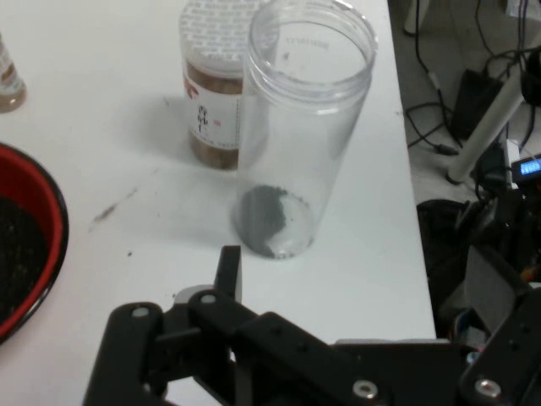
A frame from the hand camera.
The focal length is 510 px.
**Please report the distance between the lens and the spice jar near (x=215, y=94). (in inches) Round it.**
approximately 13 in

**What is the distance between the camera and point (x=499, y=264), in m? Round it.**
approximately 0.16 m

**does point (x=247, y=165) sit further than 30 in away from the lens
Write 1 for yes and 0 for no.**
0

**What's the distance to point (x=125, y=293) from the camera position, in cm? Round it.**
approximately 35 cm

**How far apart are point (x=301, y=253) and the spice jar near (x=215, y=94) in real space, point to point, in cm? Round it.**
approximately 13 cm

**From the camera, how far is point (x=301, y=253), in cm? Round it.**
approximately 38 cm

